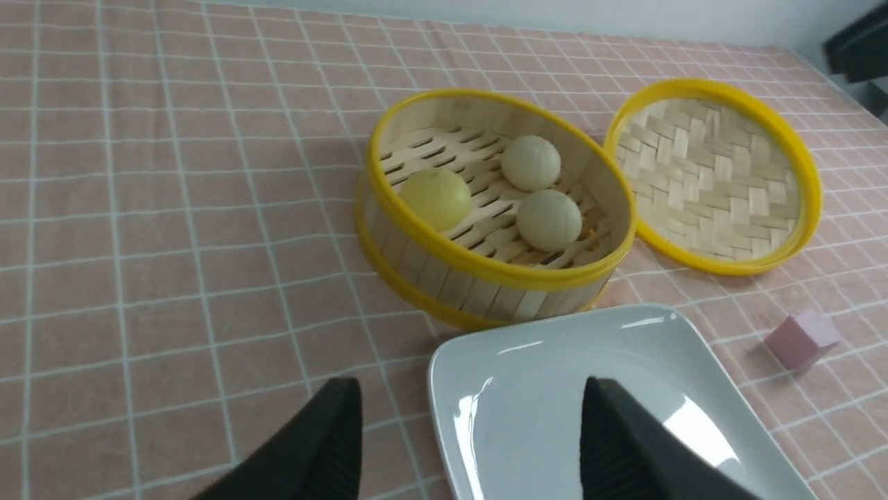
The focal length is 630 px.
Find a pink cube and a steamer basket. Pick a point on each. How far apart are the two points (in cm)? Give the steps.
Pink cube: pixel (803, 337), depth: about 50.7 cm
Steamer basket: pixel (467, 271), depth: about 41.4 cm
Gap in the image plane: about 27.9 cm
Depth gap = 50.7 - 41.4 = 9.3 cm
Straight-line distance = sqrt(gap in the image plane^2 + depth gap^2) = sqrt(27.9^2 + 9.3^2) = 29.4 cm
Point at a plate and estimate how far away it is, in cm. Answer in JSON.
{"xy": [510, 372], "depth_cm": 42.6}
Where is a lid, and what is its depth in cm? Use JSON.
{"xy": [710, 155], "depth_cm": 65.8}
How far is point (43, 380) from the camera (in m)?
0.339
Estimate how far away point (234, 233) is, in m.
0.447
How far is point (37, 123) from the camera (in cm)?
46.6
